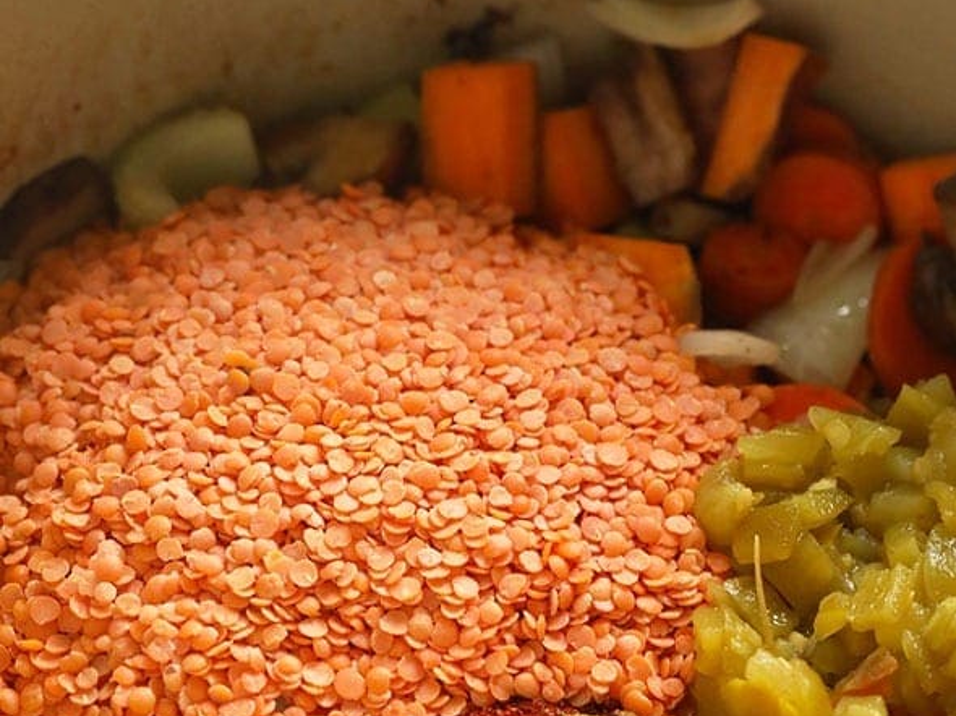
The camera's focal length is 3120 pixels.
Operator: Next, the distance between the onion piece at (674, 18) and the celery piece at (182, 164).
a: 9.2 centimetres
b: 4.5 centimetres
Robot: a
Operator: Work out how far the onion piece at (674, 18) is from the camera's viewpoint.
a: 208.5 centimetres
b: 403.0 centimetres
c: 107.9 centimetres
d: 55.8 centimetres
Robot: d
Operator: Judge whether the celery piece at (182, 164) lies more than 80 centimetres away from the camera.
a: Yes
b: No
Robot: b
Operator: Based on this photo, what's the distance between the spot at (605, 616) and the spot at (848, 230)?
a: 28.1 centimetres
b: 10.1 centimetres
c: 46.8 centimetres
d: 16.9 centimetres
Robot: b
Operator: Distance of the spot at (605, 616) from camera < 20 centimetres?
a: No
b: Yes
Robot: a
